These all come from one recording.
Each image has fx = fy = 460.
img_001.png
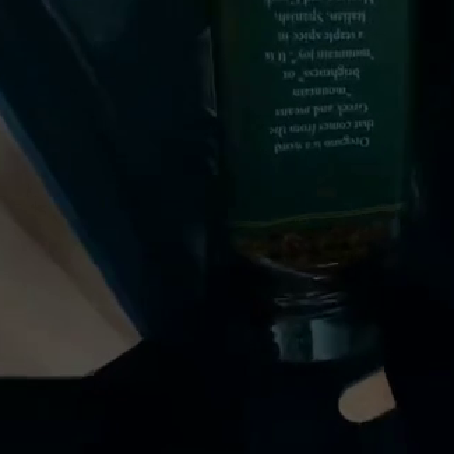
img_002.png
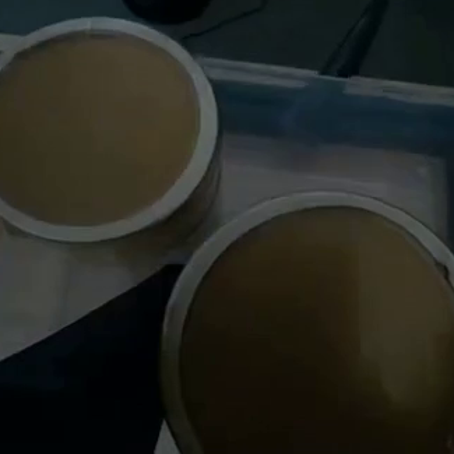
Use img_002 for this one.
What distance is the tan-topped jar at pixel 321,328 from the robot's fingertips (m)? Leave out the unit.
0.028
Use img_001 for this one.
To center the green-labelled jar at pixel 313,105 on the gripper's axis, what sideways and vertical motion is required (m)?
left by 0.004, up by 0.043
